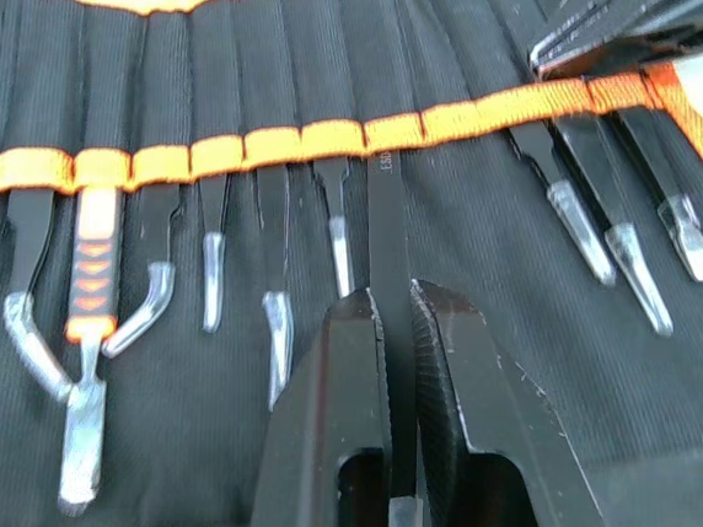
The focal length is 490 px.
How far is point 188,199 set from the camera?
4.88 inches

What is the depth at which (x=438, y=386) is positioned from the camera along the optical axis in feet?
0.23

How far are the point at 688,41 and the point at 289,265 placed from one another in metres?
0.12

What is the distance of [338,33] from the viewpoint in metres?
0.14

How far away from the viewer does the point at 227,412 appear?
0.10 meters

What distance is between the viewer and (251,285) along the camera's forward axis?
113 millimetres

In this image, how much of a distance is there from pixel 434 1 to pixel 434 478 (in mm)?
140

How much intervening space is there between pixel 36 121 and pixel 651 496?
171 millimetres

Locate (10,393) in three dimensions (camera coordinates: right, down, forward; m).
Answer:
(-0.073, 0.028, 0.103)

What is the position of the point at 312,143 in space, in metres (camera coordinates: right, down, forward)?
(-0.010, -0.031, 0.124)

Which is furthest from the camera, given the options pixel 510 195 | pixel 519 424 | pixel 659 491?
pixel 510 195

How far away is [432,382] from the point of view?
0.07 m

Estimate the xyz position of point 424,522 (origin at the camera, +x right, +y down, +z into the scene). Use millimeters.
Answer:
(12, 41, 77)

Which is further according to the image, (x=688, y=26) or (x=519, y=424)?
(x=688, y=26)

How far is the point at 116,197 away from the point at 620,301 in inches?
4.89

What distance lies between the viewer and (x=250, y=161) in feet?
0.41

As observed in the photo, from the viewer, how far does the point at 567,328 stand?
0.354 ft

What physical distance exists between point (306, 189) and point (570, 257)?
2.62 inches

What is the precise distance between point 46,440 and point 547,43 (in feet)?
0.51

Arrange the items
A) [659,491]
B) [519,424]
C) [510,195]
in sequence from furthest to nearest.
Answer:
[510,195]
[659,491]
[519,424]

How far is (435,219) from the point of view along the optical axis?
119 millimetres
